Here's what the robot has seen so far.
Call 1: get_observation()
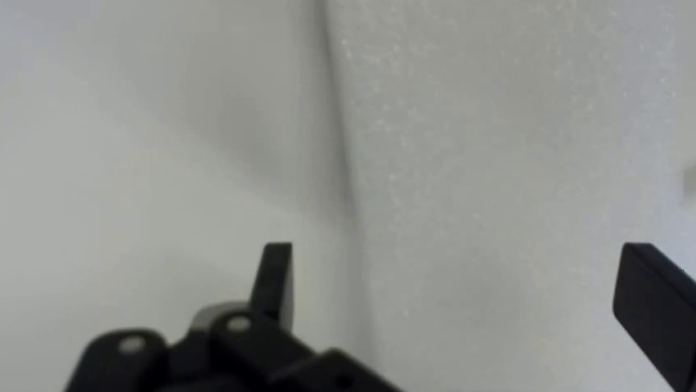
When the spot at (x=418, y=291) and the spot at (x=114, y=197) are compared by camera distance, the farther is the spot at (x=418, y=291).
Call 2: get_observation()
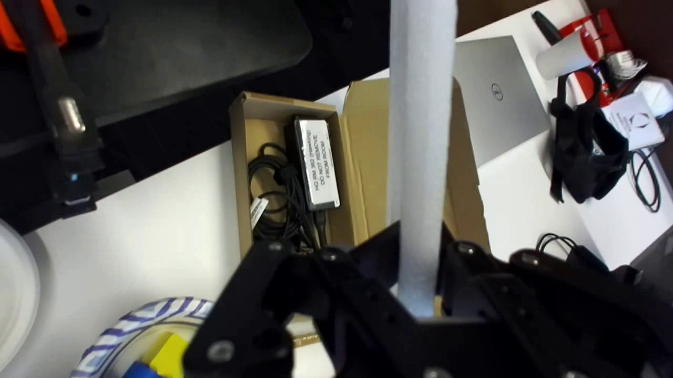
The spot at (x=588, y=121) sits 89 cm from the camera.
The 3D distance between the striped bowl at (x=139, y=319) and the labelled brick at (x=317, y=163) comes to 24 cm.
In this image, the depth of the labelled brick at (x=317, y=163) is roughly 45 cm.
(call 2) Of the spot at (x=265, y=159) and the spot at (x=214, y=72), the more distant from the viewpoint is the spot at (x=265, y=159).
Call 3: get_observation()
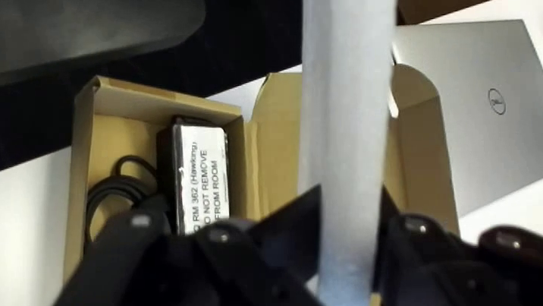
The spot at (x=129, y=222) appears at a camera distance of 12 cm.
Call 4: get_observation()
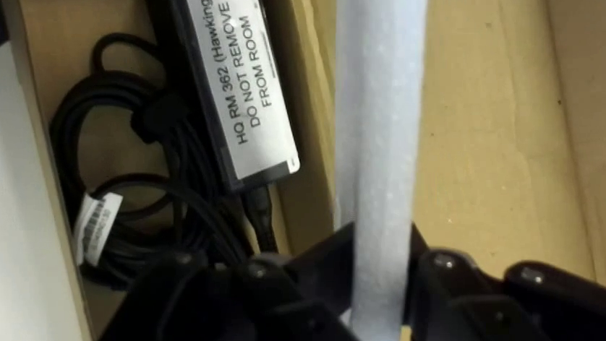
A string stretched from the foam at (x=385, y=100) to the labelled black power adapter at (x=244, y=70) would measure 14 cm.
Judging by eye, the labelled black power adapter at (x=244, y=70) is 25 cm from the camera.
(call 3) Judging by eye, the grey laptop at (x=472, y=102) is 75 cm from the camera.
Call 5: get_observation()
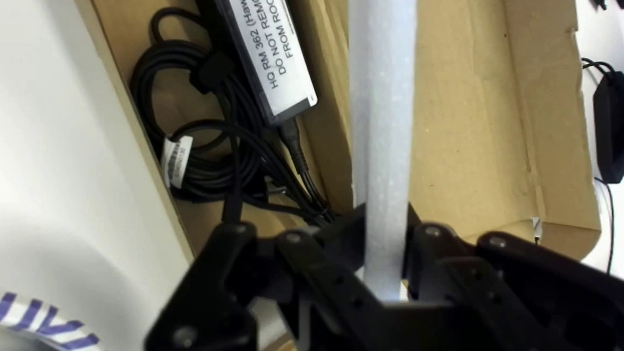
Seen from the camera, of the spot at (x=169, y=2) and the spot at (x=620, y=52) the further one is the spot at (x=620, y=52).
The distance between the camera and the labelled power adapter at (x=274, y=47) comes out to 24 cm.
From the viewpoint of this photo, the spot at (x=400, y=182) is 13 cm away.
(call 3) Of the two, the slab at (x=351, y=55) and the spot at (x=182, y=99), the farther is the spot at (x=182, y=99).
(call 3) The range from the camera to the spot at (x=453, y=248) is 12 cm.
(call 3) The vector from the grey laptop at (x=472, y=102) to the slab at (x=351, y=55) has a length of 68 cm.
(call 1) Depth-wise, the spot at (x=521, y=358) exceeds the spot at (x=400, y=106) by 4 cm.
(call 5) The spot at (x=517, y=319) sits 8 cm from the camera.
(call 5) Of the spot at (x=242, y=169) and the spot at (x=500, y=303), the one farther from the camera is the spot at (x=242, y=169).
